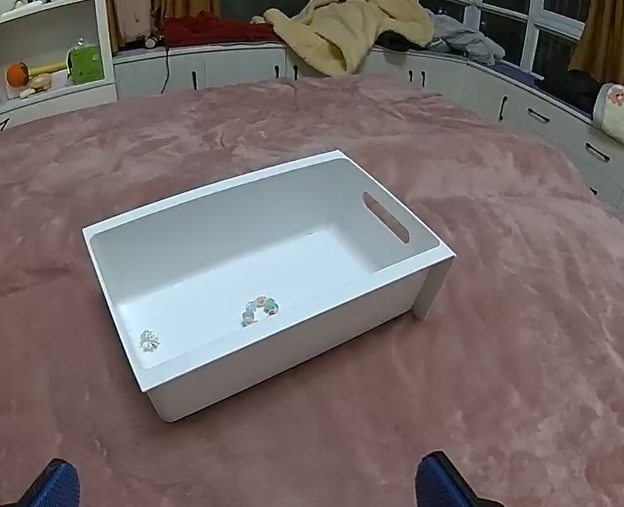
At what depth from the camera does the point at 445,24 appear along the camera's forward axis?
6.667 feet

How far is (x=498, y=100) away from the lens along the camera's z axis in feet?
6.306

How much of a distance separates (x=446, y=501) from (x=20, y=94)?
1466 millimetres

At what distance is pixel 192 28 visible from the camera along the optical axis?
1.583m

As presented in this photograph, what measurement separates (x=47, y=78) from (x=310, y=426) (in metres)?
1.322

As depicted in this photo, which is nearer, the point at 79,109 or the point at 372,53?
the point at 79,109

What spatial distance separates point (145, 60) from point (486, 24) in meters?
2.321

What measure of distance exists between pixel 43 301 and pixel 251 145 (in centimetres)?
50.2

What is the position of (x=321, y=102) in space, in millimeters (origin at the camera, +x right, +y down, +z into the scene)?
(33, -387, 1023)

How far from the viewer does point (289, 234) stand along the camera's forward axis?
0.500 metres

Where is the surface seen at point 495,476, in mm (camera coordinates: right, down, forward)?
(166, 179, 296)

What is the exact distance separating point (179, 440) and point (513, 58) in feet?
9.652

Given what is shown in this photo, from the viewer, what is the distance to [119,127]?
2.944ft

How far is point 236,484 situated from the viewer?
28.2 centimetres

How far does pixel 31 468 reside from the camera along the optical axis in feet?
0.855

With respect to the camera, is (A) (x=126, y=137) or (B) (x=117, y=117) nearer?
(A) (x=126, y=137)

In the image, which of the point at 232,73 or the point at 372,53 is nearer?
the point at 232,73

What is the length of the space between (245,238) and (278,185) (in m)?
0.071

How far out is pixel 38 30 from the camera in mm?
973

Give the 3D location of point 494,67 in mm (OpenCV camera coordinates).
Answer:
(1022, -1061, 1998)

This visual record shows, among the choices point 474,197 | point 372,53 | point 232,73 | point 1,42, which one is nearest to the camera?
point 474,197

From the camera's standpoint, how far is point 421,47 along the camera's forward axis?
1.943 m

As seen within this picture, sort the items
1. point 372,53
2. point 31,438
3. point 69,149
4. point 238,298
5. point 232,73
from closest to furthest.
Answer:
point 31,438 < point 238,298 < point 69,149 < point 232,73 < point 372,53
